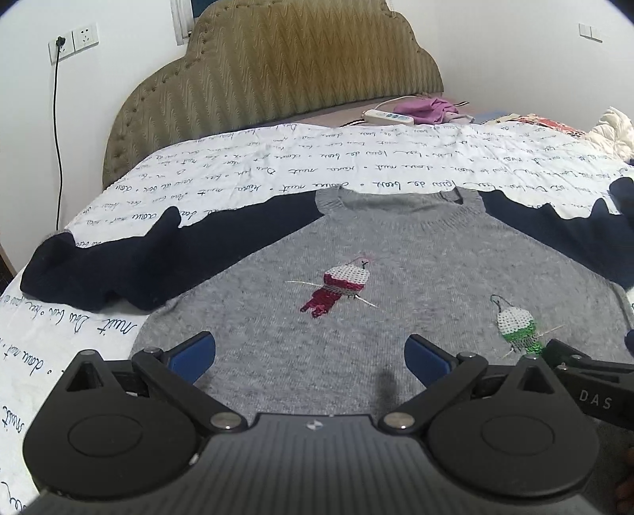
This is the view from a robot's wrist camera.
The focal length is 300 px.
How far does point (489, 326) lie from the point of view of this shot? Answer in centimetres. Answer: 18.2 centimetres
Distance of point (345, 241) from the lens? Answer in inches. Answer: 11.1 inches
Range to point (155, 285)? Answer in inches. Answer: 9.5 inches
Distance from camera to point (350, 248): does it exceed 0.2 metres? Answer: Yep
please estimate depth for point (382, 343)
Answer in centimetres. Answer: 18.5 centimetres
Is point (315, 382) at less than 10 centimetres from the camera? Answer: Nope
